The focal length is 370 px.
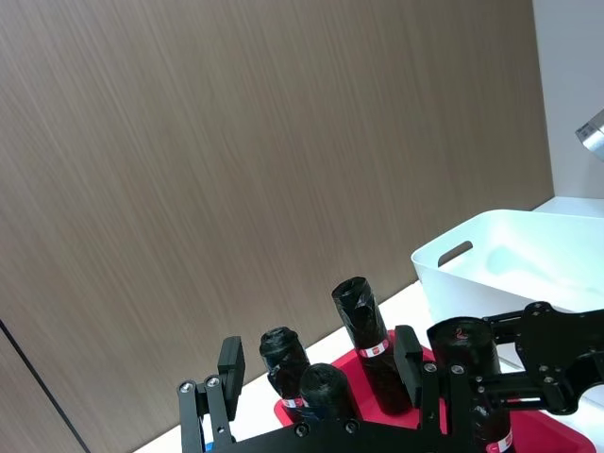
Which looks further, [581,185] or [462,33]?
[581,185]

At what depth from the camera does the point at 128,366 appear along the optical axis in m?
0.496

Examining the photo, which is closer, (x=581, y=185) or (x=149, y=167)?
(x=149, y=167)

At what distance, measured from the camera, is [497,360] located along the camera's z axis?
276 mm

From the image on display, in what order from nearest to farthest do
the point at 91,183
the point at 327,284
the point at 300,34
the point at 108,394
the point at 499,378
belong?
the point at 499,378, the point at 91,183, the point at 108,394, the point at 300,34, the point at 327,284

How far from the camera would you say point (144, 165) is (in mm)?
473

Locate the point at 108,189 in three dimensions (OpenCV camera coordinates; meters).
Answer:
(-0.243, -0.041, 0.459)

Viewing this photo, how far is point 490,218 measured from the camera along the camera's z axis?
0.600 m

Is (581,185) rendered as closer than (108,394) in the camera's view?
No

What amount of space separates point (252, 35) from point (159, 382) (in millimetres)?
499

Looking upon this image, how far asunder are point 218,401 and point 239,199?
402mm

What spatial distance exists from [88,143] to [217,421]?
41.2 cm

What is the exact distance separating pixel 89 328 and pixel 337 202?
39.1 centimetres

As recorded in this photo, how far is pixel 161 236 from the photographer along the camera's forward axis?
493mm

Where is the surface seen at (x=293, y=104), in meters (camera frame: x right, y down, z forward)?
(-0.016, -0.174, 0.547)

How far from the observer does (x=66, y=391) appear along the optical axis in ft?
1.530

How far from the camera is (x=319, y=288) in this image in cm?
60.9

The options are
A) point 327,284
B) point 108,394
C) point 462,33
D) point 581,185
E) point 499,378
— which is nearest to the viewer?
point 499,378

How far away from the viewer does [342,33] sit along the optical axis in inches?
22.24

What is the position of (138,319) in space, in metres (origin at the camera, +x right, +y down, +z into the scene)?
(-0.221, 0.130, 0.493)

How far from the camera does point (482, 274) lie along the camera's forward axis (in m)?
0.607

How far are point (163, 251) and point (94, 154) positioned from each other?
14.7 centimetres

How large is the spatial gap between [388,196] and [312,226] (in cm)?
15.2
